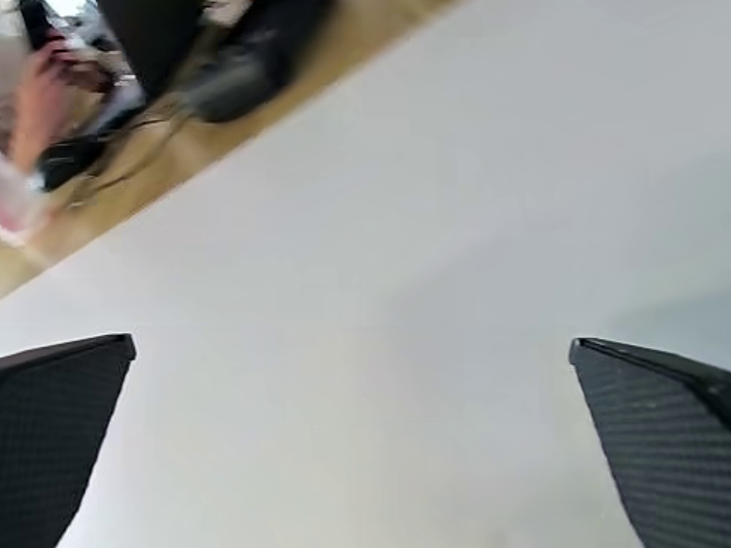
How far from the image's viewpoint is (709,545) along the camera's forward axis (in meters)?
0.055

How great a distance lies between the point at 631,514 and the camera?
0.074m

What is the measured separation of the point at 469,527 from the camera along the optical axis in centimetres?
10.1

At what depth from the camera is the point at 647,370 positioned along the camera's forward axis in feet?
0.231

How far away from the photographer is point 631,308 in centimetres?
11.8

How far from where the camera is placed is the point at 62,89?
777 millimetres

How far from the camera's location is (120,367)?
0.303 ft

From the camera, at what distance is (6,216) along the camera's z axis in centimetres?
49.0

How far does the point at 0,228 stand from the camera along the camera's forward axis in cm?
49.4
